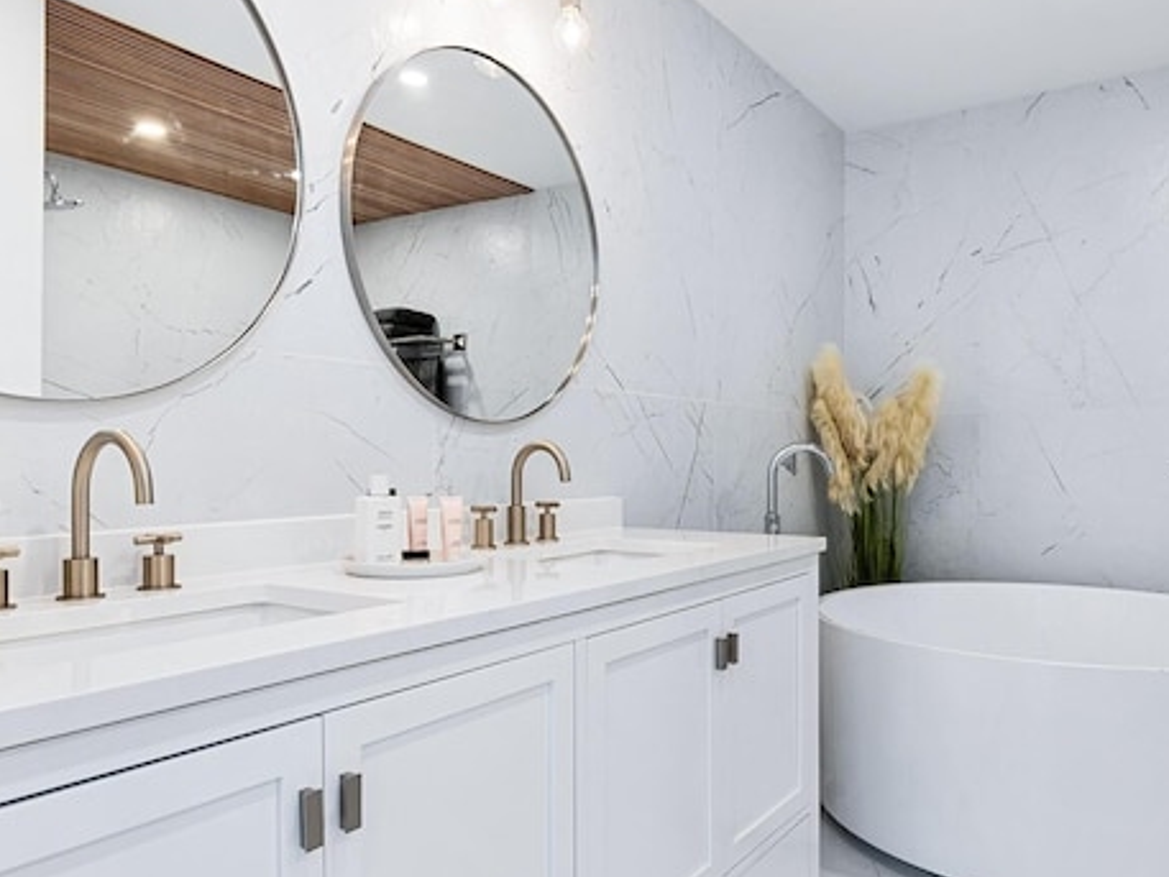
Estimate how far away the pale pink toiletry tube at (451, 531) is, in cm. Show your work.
Opposite edges: (452, 495), (455, 560)
Real size: about 10.8 cm
Size in pixels = sqrt((455 - 452)^2 + (560 - 495)^2) = 65 px
Focal length: about 930 px
Depth = focal length * real size / size in pixels = 930 * 10.8 / 65 = 154.5 cm
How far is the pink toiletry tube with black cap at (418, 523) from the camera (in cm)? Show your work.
Opposite edges: (416, 495), (415, 559)
Real size: about 10.4 cm
Size in pixels = sqrt((416 - 415)^2 + (559 - 495)^2) = 64 px
Depth = focal length * real size / size in pixels = 930 * 10.4 / 64 = 151.1 cm
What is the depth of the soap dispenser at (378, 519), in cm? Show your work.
Opposite edges: (383, 474), (376, 565)
Real size: about 14.0 cm
Size in pixels = sqrt((383 - 376)^2 + (565 - 474)^2) = 91 px
Depth = focal length * real size / size in pixels = 930 * 14.0 / 91 = 143.1 cm
